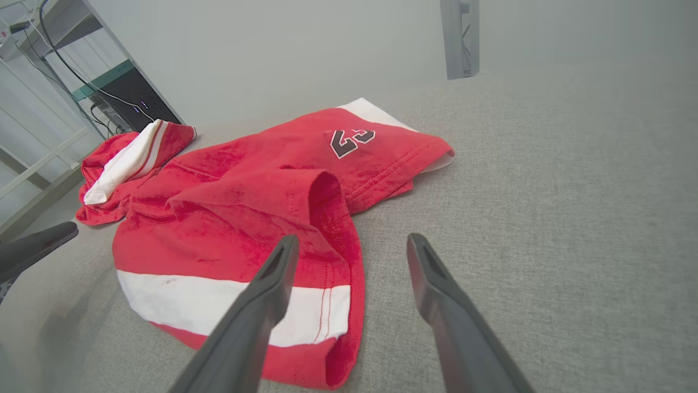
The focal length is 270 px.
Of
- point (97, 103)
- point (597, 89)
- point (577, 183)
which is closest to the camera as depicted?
point (577, 183)

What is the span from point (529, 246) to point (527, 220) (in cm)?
1.9

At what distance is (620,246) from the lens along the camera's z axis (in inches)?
5.21

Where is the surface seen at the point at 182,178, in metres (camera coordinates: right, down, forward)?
(-0.169, -0.040, 0.271)

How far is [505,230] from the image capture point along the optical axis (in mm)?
159

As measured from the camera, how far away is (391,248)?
0.17 metres

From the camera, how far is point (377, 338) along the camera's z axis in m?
0.14

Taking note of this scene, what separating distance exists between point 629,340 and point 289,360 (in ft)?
0.51

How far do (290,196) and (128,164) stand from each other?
1.253 feet

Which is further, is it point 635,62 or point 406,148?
point 635,62

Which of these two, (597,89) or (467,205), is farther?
(597,89)

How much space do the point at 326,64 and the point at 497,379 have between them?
2.371 feet

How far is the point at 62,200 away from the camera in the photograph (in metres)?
1.70

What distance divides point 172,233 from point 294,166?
0.450 ft

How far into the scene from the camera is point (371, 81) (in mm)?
641

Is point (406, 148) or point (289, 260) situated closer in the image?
point (289, 260)

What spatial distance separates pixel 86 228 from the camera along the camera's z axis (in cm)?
38.4

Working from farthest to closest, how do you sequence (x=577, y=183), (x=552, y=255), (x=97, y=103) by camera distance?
(x=97, y=103), (x=577, y=183), (x=552, y=255)

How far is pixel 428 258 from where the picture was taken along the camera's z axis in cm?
9.3

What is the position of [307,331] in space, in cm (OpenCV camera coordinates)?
(-2.3, 6.4, 15.2)

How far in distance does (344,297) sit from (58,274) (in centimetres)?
41.2

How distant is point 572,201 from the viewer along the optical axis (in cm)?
15.7

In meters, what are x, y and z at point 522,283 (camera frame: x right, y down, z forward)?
(0.089, 0.034, 0.137)
